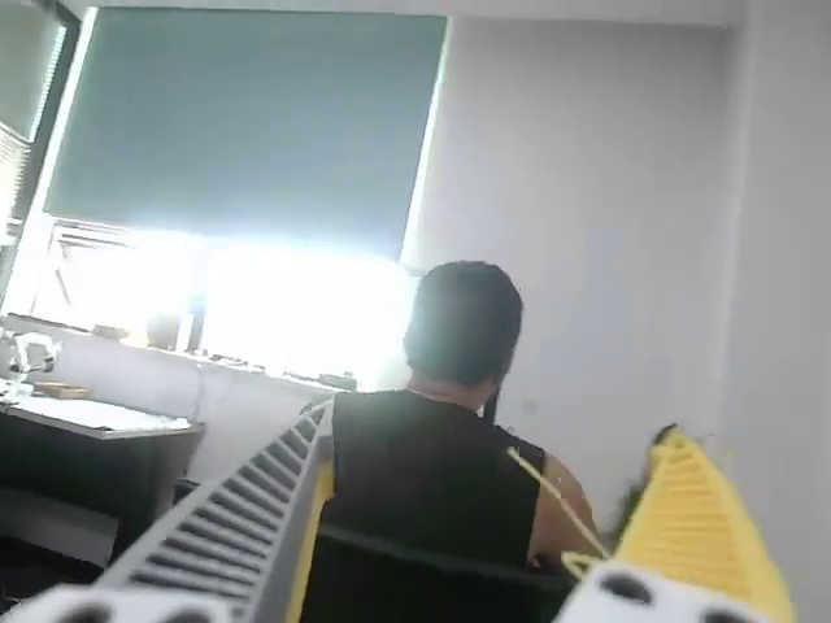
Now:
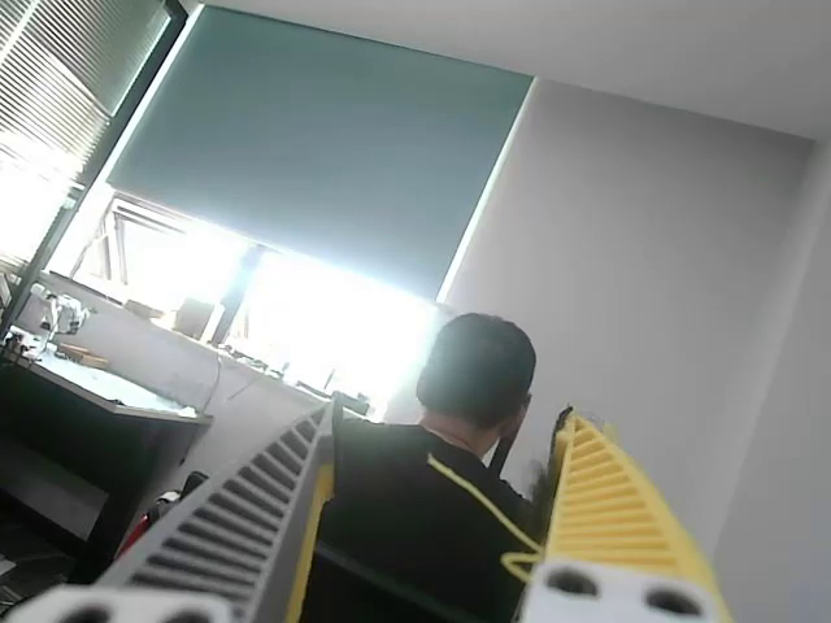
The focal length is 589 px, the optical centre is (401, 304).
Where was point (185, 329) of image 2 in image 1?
[158, 343]
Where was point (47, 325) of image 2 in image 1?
[16, 367]
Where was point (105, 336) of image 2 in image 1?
[79, 367]
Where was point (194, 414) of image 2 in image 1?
[186, 424]
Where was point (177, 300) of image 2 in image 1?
[142, 317]
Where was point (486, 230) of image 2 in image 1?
[434, 182]
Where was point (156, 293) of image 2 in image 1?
[118, 314]
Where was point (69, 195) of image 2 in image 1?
[8, 233]
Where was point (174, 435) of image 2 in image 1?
[170, 449]
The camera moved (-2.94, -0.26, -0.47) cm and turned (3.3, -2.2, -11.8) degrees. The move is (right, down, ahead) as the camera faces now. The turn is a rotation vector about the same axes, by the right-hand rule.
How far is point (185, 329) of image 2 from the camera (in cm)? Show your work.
Match in image 1: (158, 343)
Lens distortion: small
Corrected for the turn = (158, 343) rotated by (-3.3, 2.2, 11.8) degrees = (177, 328)
Disparity in x = 177 − 185 = -8 px, too small to triangulate
Estimated depth ≈ 212.3 cm
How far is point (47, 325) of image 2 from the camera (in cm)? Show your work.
Match in image 1: (16, 367)
Lens distortion: small
Corrected for the turn = (16, 367) rotated by (-3.3, 2.2, 11.8) degrees = (38, 323)
Disparity in x = 38 − 47 = -9 px, too small to triangulate
Estimated depth ≈ 202.4 cm
